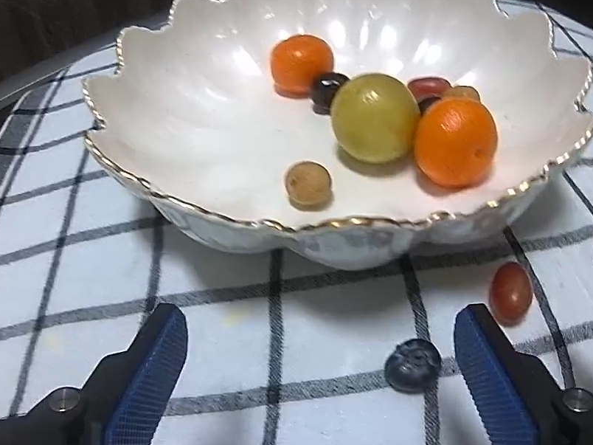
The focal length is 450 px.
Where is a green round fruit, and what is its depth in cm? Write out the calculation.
Pixel: (376, 111)
Edge pixels: (330, 118), (419, 118)
Size in the image = 419 − 330 = 89 px
Physical size ≈ 4.6 cm
Distance = focal length × physical size / size in the image = 450 × 4.6 / 89 = 23.3 cm
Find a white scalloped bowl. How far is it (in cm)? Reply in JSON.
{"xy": [196, 131], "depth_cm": 27.8}
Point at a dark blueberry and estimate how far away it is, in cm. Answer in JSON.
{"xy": [413, 367], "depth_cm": 15.8}
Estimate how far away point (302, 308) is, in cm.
19.6
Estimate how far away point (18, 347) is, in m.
0.177
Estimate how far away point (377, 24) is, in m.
0.335
